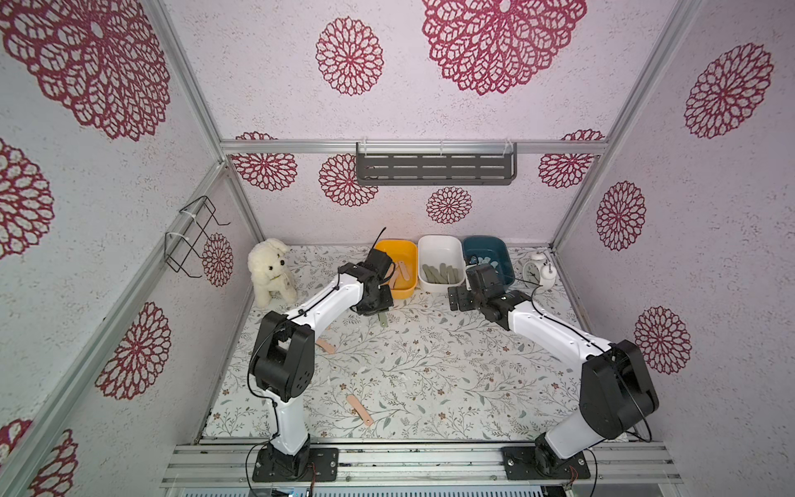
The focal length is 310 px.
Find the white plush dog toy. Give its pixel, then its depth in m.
(271, 278), 0.963 m
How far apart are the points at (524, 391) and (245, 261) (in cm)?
89.2
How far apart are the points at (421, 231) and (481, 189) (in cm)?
27.8
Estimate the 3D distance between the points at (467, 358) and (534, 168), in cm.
66.2
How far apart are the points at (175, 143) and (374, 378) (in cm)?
81.2
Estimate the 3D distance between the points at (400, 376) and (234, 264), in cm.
68.0
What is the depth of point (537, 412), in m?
0.839
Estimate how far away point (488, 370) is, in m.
0.912
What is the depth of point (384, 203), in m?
1.130
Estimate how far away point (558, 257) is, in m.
1.272
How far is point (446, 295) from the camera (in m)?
1.092
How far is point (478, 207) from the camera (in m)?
1.159
